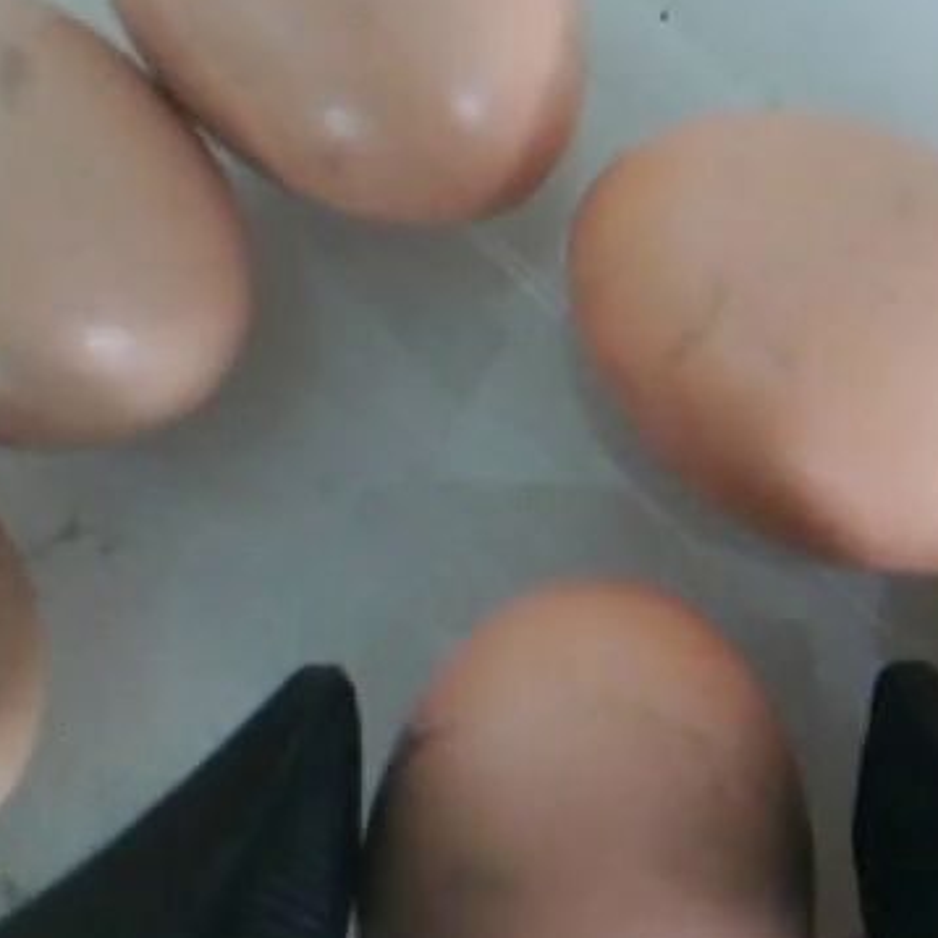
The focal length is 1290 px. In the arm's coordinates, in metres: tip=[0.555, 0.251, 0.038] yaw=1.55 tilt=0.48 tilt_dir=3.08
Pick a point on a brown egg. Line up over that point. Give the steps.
Brown egg: at (590, 884)
Going straight down, the gripper lands at: (629, 761)
Gap right in the picture ≈ -0.004 m
Gap up in the picture ≈ -0.007 m
Picture right, in the arm's axes = (cos(yaw), sin(yaw)) = (cos(1.55), sin(1.55)) = (0.021, 1.000)
Picture up, in the arm's axes = (-sin(yaw), cos(yaw)) = (-1.000, 0.021)
Move = gap right × picture right + gap up × picture up = -0.004 × (0.021, 1.000) + (-0.007) × (-1.000, 0.021) = (0.007, -0.004) m
New position = tip + move = (0.555, 0.251) + (0.007, -0.004) = (0.562, 0.247) m
Length of the move = √(0.007² + (-0.004)²) = 0.008 m
Lined up before the move (within 0.02 m)? 0.008 < 0.02, so yes
